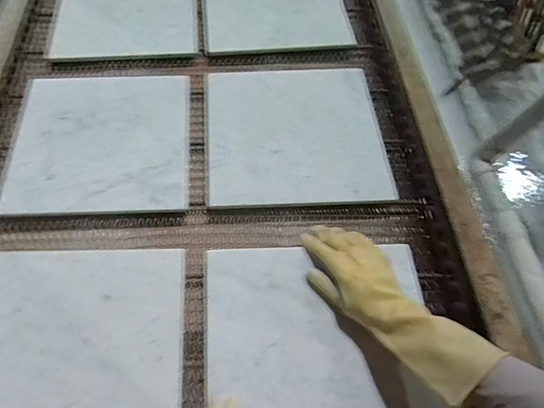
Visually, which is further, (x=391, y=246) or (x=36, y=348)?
(x=391, y=246)

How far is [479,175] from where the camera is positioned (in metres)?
1.48

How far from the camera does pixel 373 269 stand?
526 millimetres

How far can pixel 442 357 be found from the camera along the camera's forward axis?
428 mm

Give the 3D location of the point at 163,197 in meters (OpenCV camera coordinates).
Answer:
(-0.178, -0.010, 0.600)

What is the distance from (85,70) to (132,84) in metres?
0.12

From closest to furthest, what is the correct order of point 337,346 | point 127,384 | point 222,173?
point 127,384, point 337,346, point 222,173

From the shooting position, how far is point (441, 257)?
1.977 ft

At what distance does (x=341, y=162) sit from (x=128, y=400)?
0.48 m

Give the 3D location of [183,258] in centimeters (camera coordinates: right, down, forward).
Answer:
(-13.3, 8.1, 54.8)

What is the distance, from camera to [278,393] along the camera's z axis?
469 mm

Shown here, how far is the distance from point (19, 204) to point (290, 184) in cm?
43.6

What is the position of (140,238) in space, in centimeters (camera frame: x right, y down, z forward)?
(-21.0, 5.6, 57.6)

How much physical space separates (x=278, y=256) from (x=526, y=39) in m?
2.04

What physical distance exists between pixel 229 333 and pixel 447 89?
1.75 metres

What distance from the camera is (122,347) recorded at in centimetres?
47.4

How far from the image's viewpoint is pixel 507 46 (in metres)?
2.02

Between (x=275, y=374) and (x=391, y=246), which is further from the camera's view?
(x=391, y=246)

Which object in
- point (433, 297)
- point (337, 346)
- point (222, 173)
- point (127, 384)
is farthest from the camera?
point (222, 173)

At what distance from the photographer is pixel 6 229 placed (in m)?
0.55

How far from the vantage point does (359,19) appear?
2.903 feet

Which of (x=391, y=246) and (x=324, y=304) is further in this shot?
(x=391, y=246)

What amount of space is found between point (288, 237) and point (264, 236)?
38mm
